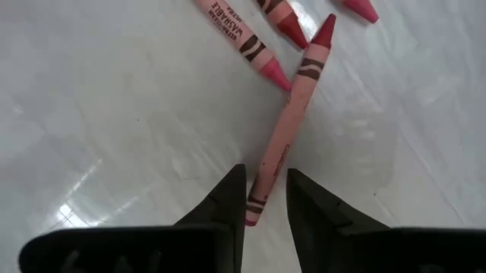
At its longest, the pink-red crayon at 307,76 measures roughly 98 millimeters.
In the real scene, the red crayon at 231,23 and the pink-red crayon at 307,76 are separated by 38 millimeters, point to point.
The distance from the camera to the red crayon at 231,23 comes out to 100 millimeters.
